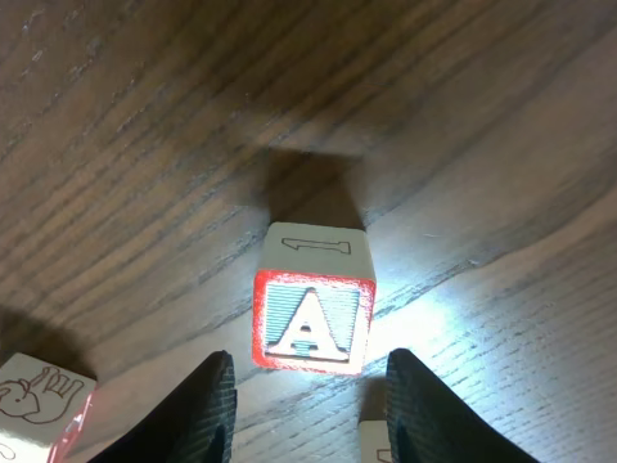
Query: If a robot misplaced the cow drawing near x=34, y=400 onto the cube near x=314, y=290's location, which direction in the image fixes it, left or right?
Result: left
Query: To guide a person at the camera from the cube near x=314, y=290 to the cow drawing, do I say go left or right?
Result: left
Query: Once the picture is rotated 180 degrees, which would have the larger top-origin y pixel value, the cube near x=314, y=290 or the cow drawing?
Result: the cube
